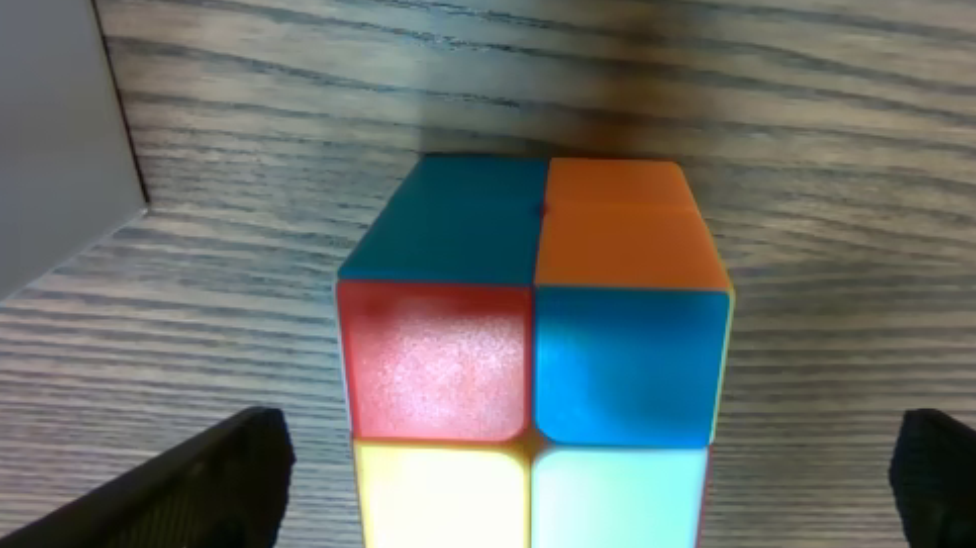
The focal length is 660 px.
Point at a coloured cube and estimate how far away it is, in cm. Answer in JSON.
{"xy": [536, 290], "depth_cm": 8.0}
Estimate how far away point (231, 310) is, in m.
0.14
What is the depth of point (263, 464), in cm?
9.0
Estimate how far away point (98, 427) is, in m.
0.15
